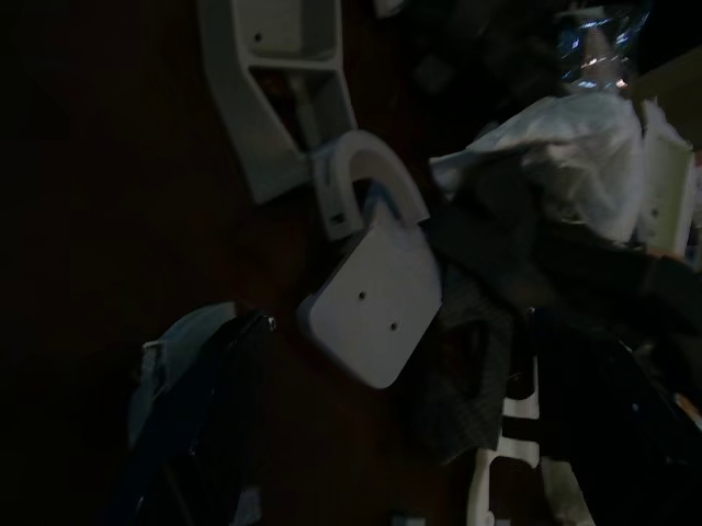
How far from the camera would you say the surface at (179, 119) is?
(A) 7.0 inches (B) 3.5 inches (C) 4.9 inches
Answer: A
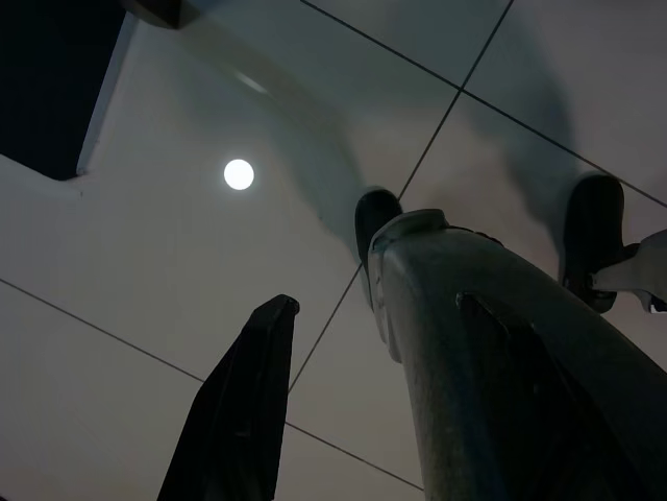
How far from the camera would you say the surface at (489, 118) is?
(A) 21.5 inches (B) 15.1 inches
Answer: A
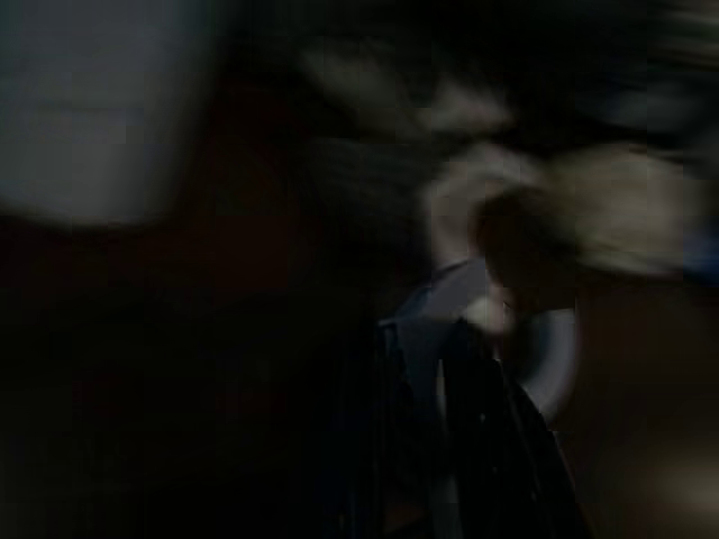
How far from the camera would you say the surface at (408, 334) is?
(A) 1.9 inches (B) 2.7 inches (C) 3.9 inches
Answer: C
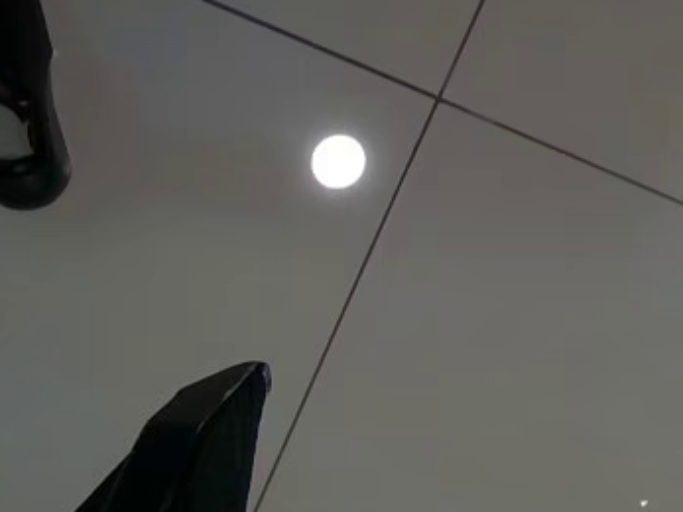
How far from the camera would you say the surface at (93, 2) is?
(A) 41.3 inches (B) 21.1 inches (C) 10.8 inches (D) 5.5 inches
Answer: B
